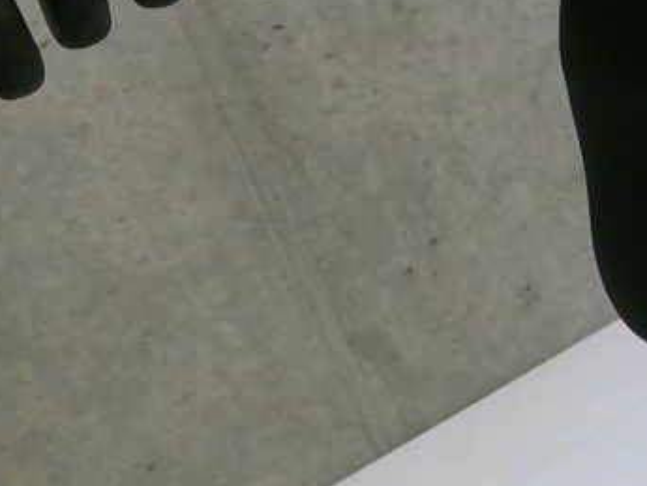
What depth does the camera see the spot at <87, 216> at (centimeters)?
65.6 centimeters.
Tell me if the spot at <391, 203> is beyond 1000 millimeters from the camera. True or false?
False.
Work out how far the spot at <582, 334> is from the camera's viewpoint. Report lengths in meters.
0.805 meters.
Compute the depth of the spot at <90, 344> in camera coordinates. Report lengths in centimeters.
65.4 centimeters.
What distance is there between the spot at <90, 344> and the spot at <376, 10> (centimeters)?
42.8 centimeters.
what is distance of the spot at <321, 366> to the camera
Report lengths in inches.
28.3 inches.
